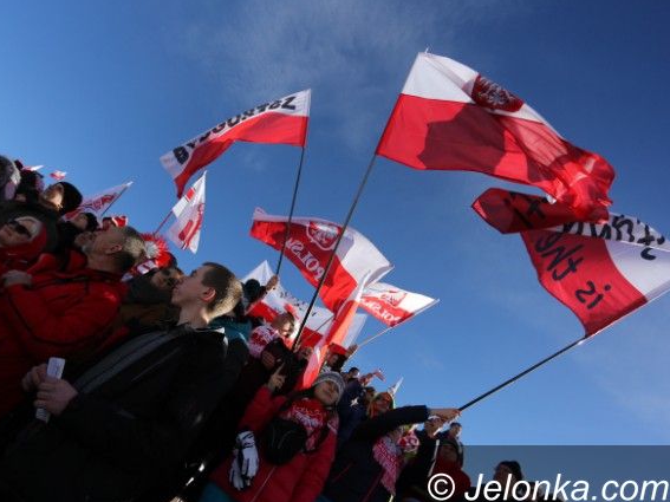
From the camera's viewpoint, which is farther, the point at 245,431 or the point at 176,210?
the point at 176,210

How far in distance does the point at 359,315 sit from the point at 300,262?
4199 mm

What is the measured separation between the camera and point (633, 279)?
558 centimetres

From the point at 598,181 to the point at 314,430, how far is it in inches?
182

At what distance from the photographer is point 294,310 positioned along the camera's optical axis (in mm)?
11687

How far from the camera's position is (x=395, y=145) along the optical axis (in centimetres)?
634

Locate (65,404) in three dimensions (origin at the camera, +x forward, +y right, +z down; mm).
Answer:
(1760, -1123, 639)

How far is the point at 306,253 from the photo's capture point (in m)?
8.17

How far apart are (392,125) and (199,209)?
5.04 metres

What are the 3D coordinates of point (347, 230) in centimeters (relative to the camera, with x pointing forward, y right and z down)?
(894, 25, -41)

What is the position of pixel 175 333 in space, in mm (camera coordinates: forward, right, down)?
(2134, -795, 410)

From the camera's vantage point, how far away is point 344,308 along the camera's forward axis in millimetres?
5881

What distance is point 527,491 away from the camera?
14.6 feet

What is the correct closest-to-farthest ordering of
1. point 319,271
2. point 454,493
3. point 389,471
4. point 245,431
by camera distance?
point 245,431, point 389,471, point 454,493, point 319,271

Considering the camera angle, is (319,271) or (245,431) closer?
(245,431)

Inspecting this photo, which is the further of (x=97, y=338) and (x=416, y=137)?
(x=416, y=137)

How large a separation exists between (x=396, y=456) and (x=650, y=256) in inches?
155

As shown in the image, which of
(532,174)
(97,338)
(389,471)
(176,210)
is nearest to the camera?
(97,338)

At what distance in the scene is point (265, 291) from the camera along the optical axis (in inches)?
219

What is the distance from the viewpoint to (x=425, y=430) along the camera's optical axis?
17.5 feet

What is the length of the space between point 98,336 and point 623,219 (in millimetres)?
6174

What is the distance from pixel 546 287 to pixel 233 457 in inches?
175

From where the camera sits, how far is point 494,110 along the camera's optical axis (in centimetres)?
622
